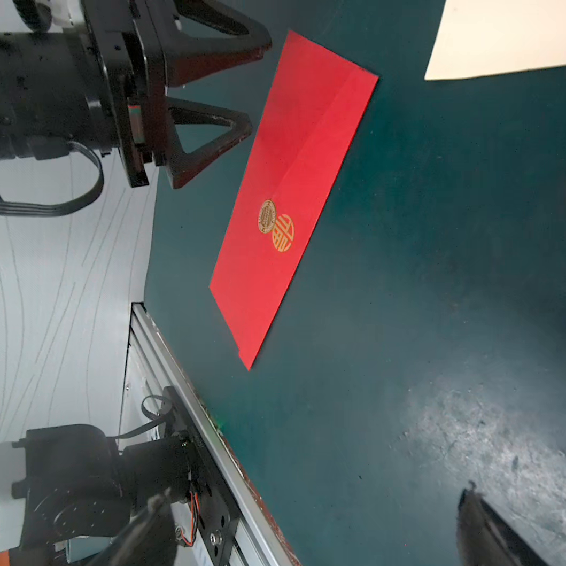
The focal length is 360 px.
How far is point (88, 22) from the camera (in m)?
0.173
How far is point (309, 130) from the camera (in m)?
0.245
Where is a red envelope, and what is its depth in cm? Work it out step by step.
Location: (303, 167)
Edge pixels: (222, 314), (334, 53)
Span in the image = √((334 − 222)² + (314 − 53)²) = 284 px
Physical span ≈ 21.3 cm
Distance = focal length × physical span ÷ span in the image = 360 × 21.3 ÷ 284 = 27.0 cm
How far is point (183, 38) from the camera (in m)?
0.185
